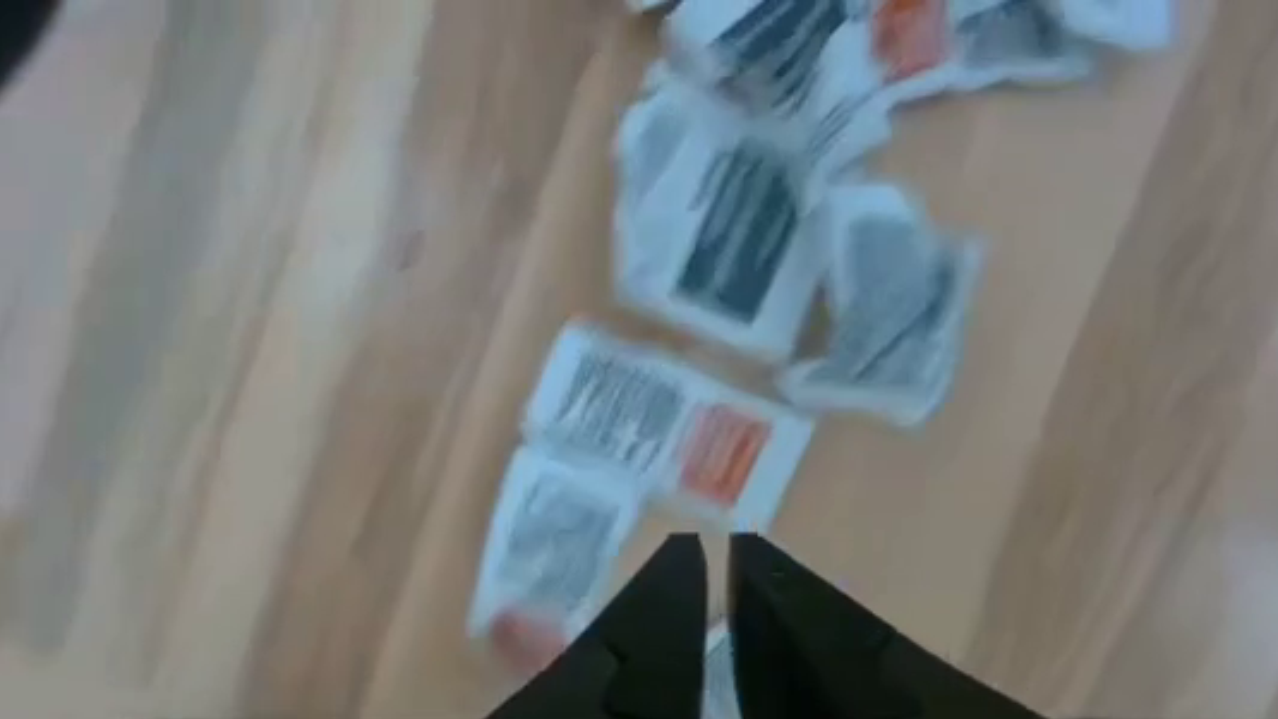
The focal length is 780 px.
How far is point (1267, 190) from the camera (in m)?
0.18
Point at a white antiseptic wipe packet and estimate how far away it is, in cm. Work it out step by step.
Pixel: (634, 418)
Endpoints: (543, 376), (789, 482)
Span in pixels = √((789 − 543)² + (482 − 376)²) = 268 px
Physical span ≈ 6.3 cm
Distance from the camera = focal length × physical span / span in pixels = 780 × 6.3 / 268 = 18.3 cm
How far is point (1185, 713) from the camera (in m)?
0.20
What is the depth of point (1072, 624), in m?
0.20
